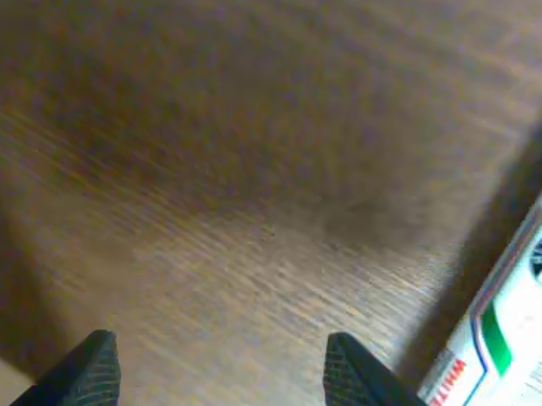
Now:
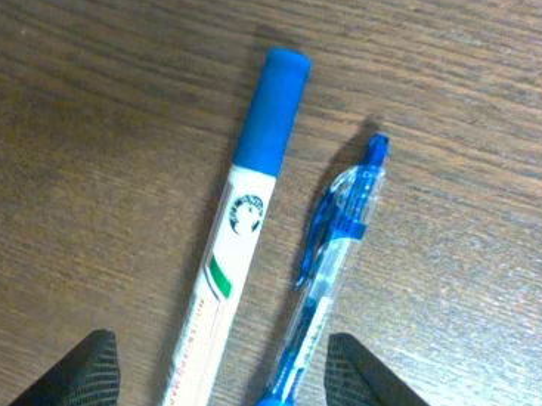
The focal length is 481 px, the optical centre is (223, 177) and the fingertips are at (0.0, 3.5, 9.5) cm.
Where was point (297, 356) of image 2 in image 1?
out of view
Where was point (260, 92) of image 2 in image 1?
out of view
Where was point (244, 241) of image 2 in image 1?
out of view
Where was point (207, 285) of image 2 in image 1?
[471, 344]
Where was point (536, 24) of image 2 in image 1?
out of view
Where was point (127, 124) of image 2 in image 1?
[393, 101]
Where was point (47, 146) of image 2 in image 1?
[267, 111]
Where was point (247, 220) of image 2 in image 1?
out of view
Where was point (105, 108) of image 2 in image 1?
[362, 73]
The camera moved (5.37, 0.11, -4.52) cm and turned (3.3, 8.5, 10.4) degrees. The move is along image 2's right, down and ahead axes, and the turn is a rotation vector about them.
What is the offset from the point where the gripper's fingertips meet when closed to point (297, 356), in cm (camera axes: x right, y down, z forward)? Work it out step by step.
In image 1: out of view, so can't triangulate
Estimated depth ≈ 15.0 cm
Right of the camera = (x − centre x) × depth / focal length = (297 − 223) × 15.0 / 481 = 2.3 cm
Down from the camera = (y − centre y) × depth / focal length = (356 − 177) × 15.0 / 481 = 5.6 cm
Offset = (right, down, depth) − fingertips = (2.3, 5.6, 15.0) − (0.0, 3.5, 9.5) = (2.3, 2.1, 5.5) cm
Is that point where the fingertips would close? no
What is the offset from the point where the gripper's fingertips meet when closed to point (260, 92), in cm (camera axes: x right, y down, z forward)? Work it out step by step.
In image 1: out of view, so can't triangulate
Estimated depth ≈ 15.5 cm
Right of the camera = (x − centre x) × depth / focal length = (260 − 223) × 15.5 / 481 = 1.2 cm
Down from the camera = (y − centre y) × depth / focal length = (92 − 177) × 15.5 / 481 = -2.7 cm
Offset = (right, down, depth) − fingertips = (1.2, -2.7, 15.5) − (0.0, 3.5, 9.5) = (1.2, -6.2, 6.0) cm
Is that point where the fingertips would close? no
